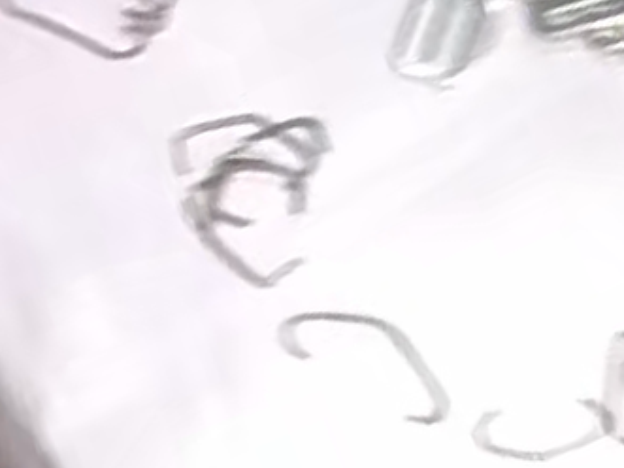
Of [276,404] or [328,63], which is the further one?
[328,63]

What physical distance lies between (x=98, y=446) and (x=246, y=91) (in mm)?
103

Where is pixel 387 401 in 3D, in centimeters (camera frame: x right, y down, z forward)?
(1.9, 4.1, 35.5)

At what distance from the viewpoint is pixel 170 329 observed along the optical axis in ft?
1.184

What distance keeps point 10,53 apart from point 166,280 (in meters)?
0.082

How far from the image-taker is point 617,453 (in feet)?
1.167

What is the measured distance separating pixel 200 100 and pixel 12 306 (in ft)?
0.245

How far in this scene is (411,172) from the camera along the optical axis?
0.379 m

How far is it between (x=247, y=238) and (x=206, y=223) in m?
0.012

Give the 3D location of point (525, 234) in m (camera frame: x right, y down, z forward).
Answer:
(0.056, 0.000, 0.373)

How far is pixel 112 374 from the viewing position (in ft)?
1.165

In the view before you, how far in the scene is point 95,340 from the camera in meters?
0.360

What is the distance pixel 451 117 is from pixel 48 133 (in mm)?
110

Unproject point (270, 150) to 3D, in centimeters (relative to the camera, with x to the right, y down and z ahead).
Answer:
(-1.1, -2.2, 38.0)

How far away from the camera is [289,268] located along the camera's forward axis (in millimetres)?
371

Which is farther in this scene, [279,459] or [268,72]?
[268,72]

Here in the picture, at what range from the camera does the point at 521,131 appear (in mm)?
384

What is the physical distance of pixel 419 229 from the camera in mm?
374

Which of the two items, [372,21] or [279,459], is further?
[372,21]

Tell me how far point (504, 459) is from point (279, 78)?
117 millimetres

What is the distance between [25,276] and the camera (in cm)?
37.0
